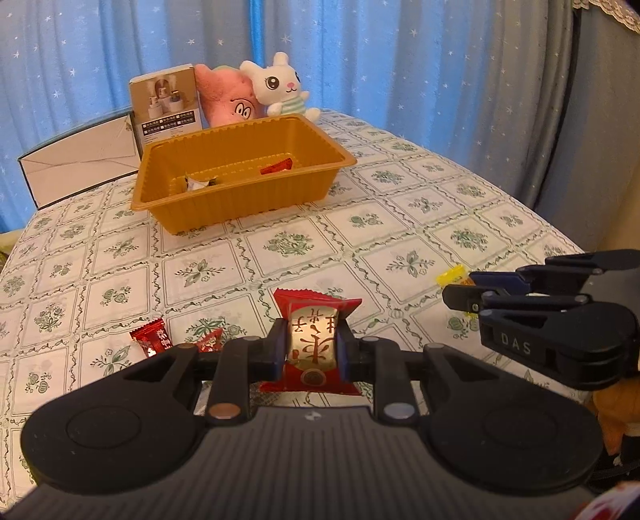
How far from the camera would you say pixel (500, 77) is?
830 millimetres
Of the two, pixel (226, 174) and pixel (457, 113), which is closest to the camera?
Pixel (226, 174)
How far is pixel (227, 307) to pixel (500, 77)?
1217 millimetres
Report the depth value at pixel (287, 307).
153 millimetres
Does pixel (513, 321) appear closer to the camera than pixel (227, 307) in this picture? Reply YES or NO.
YES
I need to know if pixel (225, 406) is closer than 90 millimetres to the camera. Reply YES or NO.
YES
